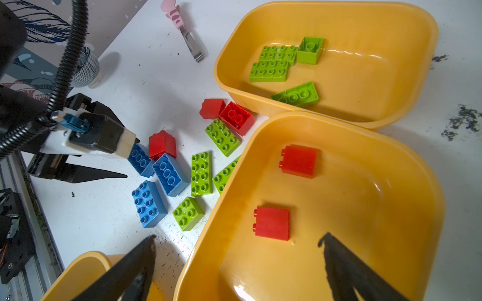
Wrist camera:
(1) Would a leftward sideways sweep of the gripper, in the camera's view, be the direction that could clip the square green brick near (x=188, y=213)?
Options: yes | no
Solution: yes
(2) Suppose the square green brick near (x=188, y=213) is pushed on its left side, camera view. Does it slide toward the red lego near (x=272, y=226)?
Options: no | yes
Solution: yes
(3) Sweeping your eyes across from the right edge, would the yellow tray near (x=367, y=75) be seen after or before the midpoint?
Options: after | before
Solution: before
